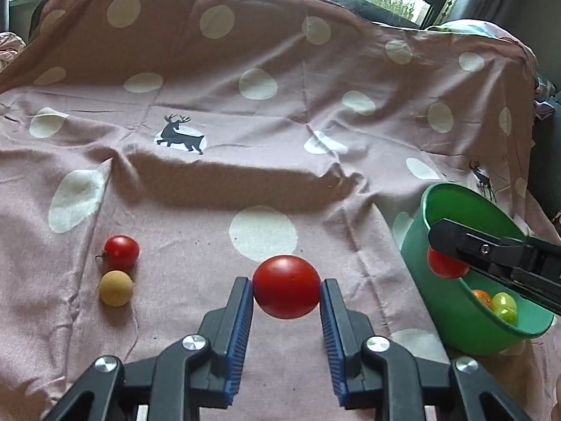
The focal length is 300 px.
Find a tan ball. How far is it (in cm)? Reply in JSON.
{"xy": [116, 288], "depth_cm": 18.2}
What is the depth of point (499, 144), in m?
0.555
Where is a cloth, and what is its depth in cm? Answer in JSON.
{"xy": [270, 167], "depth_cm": 31.2}
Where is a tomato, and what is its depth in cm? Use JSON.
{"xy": [287, 286], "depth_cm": 11.6}
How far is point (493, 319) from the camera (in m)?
0.181
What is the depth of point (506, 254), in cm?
10.3
